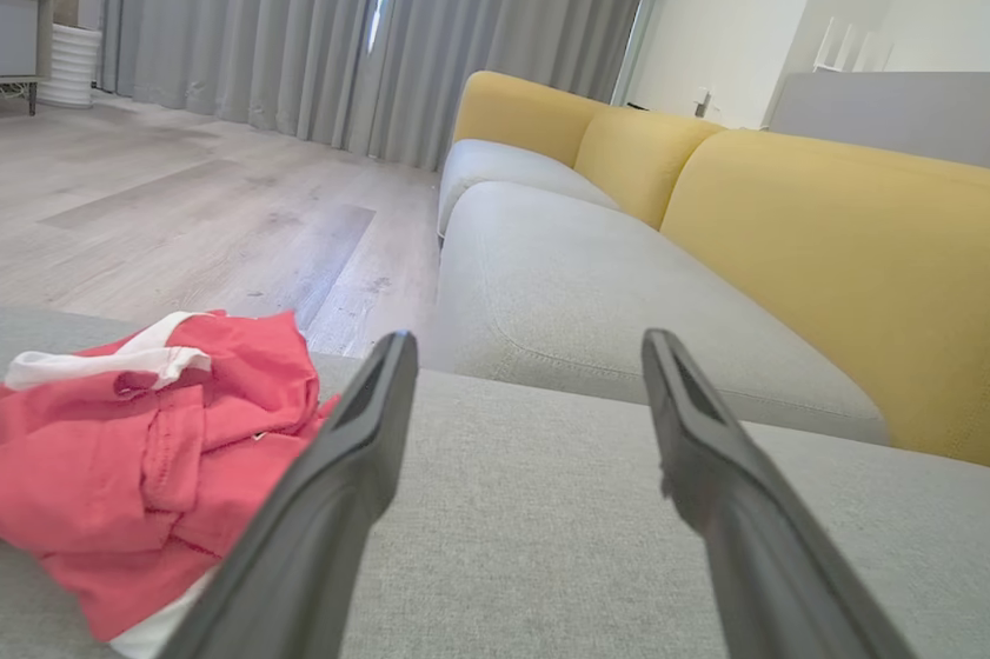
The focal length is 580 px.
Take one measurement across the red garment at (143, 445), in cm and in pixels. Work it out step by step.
True size ~ 16.0 cm
Opposite edges: (22, 547), (293, 320)
Size in pixels = sqrt((293 - 22)**2 + (547 - 320)**2) = 354 px
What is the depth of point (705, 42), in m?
2.400
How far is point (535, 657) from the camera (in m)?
0.220
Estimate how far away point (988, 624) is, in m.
0.303
